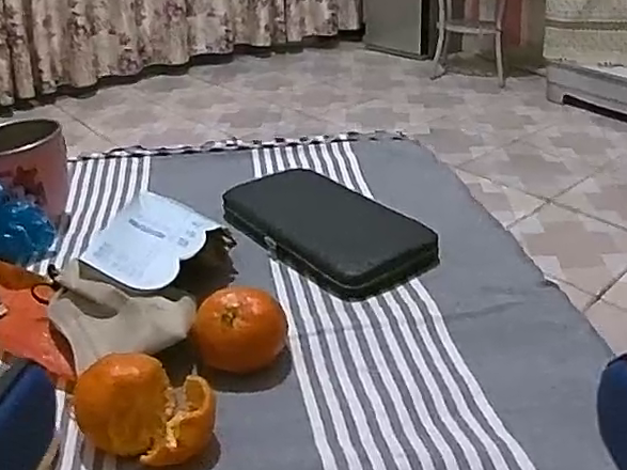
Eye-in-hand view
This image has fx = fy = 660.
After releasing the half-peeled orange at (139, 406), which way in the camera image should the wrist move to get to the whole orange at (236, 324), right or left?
Right.
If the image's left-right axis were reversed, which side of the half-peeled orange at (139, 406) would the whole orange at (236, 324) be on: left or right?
Left.
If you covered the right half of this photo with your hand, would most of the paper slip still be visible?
Yes.
